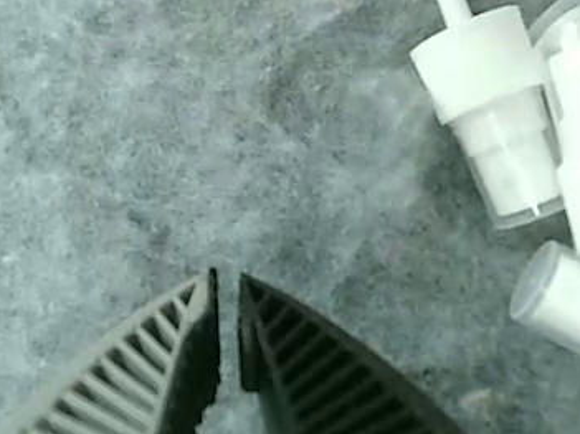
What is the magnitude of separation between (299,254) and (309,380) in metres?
0.04

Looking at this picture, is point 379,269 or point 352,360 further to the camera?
point 379,269

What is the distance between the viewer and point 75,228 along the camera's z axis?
148 mm

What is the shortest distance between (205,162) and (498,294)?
63 mm

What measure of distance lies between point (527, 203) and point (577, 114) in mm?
18

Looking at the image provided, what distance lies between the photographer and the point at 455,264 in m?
0.14

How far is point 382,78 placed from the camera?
15.2 cm

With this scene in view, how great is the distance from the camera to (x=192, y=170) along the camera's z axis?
0.15 meters

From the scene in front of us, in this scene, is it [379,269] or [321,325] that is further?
[379,269]

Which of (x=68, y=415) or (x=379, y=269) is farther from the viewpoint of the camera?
(x=379, y=269)

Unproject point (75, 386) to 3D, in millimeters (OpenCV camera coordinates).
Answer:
(-29, 23, 102)

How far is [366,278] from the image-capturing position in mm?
144

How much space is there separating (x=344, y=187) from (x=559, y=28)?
1.96 inches

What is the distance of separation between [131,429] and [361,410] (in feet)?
0.10

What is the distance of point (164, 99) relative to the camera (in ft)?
0.50

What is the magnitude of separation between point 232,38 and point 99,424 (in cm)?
8.8

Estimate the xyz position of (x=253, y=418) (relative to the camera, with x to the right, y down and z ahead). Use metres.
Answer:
(-0.007, 0.038, 0.141)

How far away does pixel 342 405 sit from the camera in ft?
0.32

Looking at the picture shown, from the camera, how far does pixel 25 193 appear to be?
150mm

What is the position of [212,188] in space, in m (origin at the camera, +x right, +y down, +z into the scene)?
(-0.016, -0.006, 0.149)

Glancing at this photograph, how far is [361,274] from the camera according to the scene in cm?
14.4
